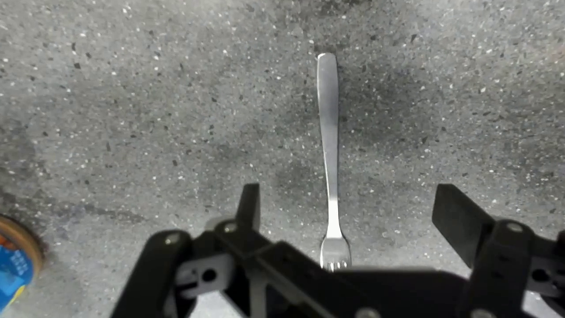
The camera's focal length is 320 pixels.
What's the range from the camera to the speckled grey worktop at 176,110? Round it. Around 0.21 m
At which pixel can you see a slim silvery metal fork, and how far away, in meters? 331,160, 0.22 m
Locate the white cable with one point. White cable not visible
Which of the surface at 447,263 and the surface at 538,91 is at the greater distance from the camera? The surface at 447,263
